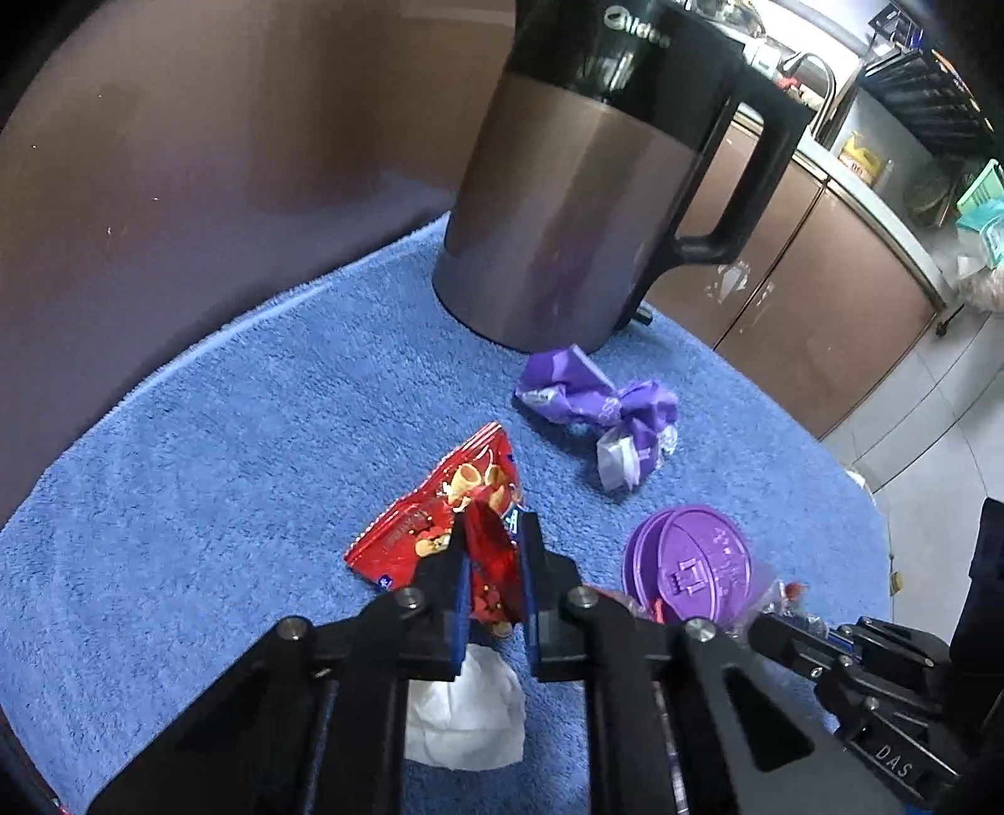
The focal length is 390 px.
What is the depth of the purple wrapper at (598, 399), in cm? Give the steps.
Real span ~ 8.1 cm
Edge pixels: (552, 351), (660, 463)
Span in the image = sqrt((660 - 552)**2 + (463 - 351)**2) = 156 px
Distance = focal length * real span / span in the image = 390 * 8.1 / 156 = 20.2 cm
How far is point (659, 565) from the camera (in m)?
0.159
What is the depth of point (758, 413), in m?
0.292
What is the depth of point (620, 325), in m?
0.284
